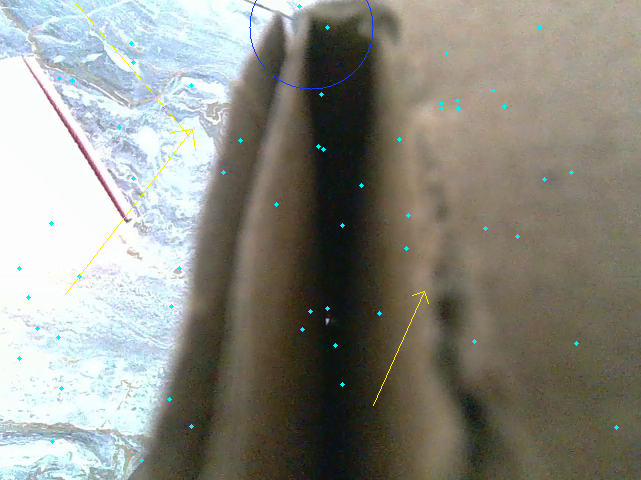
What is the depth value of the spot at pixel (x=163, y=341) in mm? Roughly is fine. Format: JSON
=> {"result_mm": 284}
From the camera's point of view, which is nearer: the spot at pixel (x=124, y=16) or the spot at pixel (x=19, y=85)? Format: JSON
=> {"result": "spot at pixel (x=19, y=85)"}
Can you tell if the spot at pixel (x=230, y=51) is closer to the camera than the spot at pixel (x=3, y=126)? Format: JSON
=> {"result": false}
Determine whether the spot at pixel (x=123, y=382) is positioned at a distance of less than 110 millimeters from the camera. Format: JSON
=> {"result": false}
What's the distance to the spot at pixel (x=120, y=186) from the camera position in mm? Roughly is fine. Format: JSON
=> {"result_mm": 292}
